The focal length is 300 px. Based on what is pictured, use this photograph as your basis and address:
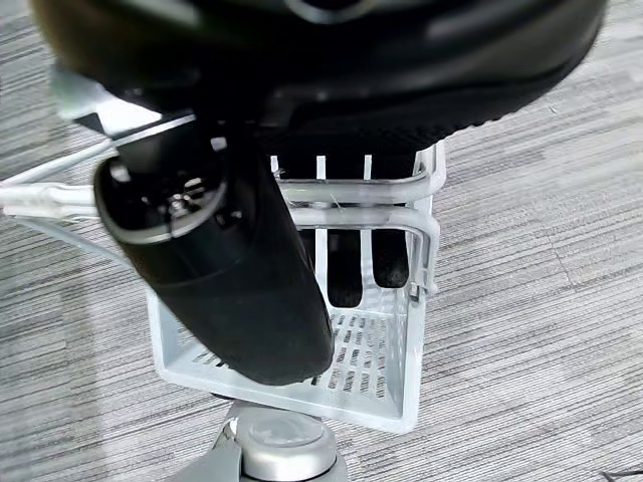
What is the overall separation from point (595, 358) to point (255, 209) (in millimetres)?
729

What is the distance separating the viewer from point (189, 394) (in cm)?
57.4

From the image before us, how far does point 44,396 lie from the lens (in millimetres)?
585

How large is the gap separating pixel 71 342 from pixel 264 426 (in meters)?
0.575

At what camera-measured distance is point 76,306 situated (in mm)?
621

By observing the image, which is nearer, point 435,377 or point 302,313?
point 302,313

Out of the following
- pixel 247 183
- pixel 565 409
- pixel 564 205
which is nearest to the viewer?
pixel 247 183

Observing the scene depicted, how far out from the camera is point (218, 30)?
0.133 ft

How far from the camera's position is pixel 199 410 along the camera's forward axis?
1.863ft

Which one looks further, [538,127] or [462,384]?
[538,127]

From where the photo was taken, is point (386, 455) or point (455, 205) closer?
point (386, 455)

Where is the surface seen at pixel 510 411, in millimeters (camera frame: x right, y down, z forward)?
(331, 281, 533)

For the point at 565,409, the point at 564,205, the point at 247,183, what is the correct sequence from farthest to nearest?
the point at 564,205
the point at 565,409
the point at 247,183

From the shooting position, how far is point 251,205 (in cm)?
5.5

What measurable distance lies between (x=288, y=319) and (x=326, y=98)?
0.048m

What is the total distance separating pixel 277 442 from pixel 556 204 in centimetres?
67.1

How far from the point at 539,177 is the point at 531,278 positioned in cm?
21.3

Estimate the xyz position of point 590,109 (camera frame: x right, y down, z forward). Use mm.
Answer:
(577, -304, 649)

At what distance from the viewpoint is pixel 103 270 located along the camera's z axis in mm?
635

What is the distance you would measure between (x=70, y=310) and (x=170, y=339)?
481mm

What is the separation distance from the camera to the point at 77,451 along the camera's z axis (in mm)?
561

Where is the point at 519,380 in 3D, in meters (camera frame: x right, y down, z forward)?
(0.354, 0.230, 0.543)

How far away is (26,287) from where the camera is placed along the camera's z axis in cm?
63.4
